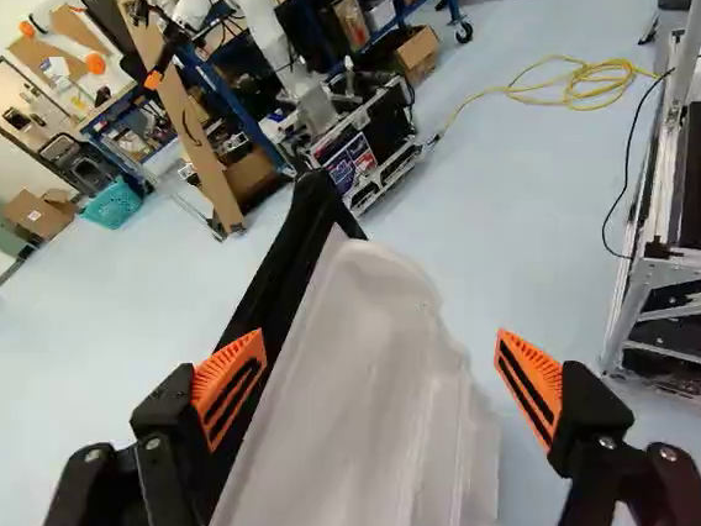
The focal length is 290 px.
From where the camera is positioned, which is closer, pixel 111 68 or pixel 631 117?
pixel 631 117

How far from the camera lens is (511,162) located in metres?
1.298

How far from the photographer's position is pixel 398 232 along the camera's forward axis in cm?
137.2

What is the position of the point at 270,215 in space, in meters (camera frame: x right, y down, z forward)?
(-0.529, -0.317, 2.057)

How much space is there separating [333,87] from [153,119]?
3.295m

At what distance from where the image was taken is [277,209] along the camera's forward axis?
6.812 feet

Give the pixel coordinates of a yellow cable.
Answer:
(584, 79)

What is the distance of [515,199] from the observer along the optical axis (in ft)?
3.822

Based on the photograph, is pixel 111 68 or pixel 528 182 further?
pixel 111 68

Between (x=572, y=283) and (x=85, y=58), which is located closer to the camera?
(x=572, y=283)

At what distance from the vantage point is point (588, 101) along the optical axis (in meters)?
1.289

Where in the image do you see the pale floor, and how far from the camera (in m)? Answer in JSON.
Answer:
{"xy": [512, 199], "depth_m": 1.171}

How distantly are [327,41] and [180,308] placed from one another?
1905 millimetres

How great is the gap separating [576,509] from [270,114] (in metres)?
1.549

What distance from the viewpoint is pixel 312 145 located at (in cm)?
125.6

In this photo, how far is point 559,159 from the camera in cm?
117.7

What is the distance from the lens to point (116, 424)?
5.006 feet

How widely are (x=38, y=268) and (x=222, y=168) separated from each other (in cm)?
427.5

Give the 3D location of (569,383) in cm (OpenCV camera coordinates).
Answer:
(9.3, 5.1, 11.5)
